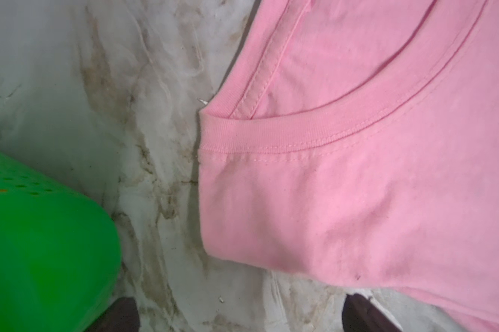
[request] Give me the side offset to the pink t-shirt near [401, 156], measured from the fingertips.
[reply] 7.6 cm right
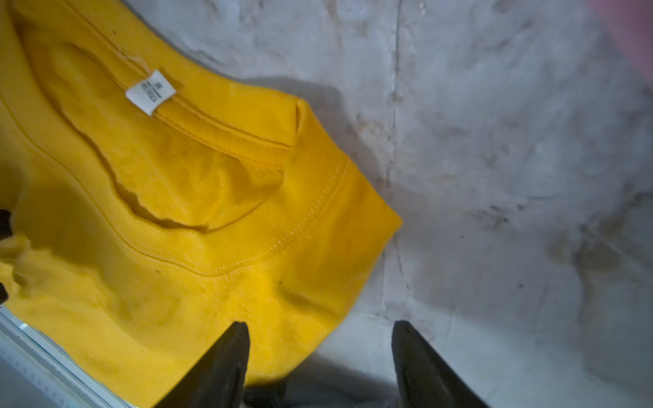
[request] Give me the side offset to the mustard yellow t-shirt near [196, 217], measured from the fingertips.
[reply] 6.2 cm left
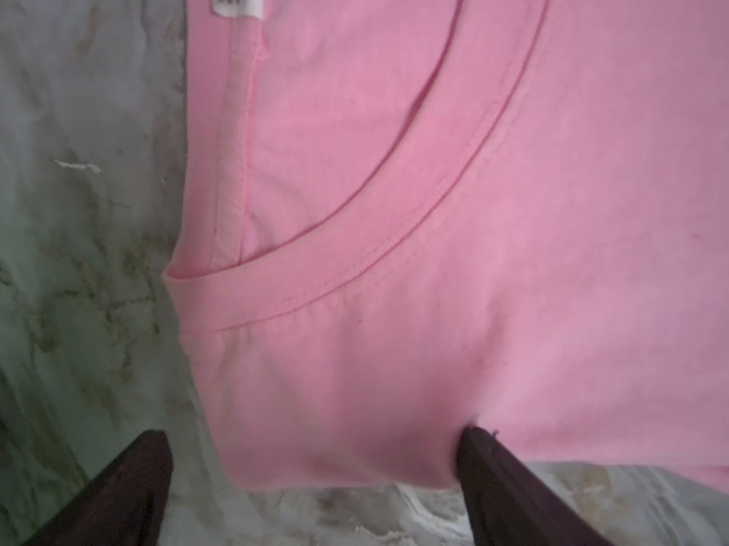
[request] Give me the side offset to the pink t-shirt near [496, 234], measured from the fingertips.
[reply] 4.7 cm right
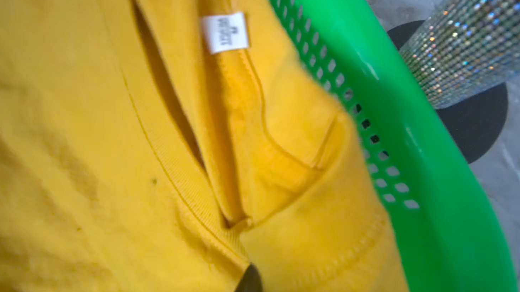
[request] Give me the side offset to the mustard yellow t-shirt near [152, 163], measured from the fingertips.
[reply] 6.3 cm left
